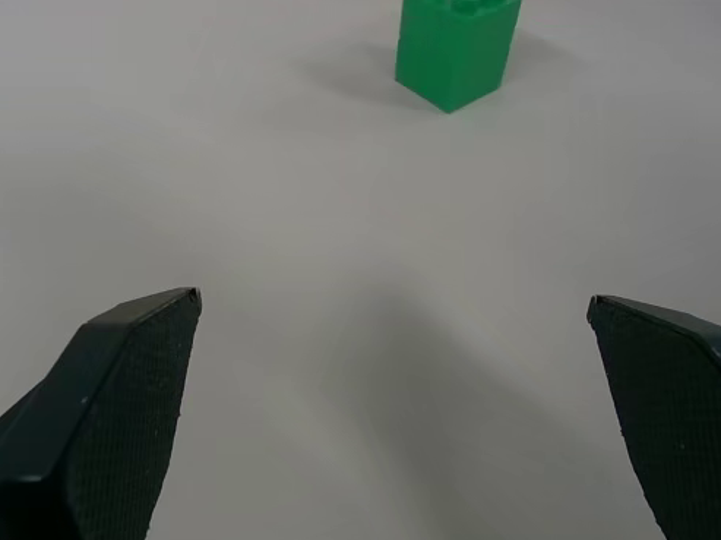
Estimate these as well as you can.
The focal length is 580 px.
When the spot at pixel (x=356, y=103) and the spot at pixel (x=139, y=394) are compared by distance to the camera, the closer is the spot at pixel (x=139, y=394).
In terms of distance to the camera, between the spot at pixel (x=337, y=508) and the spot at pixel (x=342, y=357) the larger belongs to the spot at pixel (x=342, y=357).
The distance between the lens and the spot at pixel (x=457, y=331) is 15 cm.
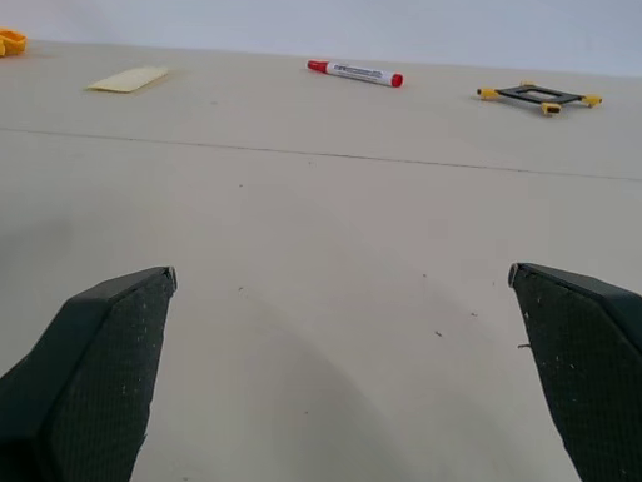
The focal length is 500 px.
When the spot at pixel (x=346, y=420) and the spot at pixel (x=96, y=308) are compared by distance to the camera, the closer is the spot at pixel (x=96, y=308).
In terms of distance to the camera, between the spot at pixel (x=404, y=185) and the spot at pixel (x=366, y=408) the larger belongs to the spot at pixel (x=404, y=185).
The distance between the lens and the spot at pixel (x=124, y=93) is 49 cm.
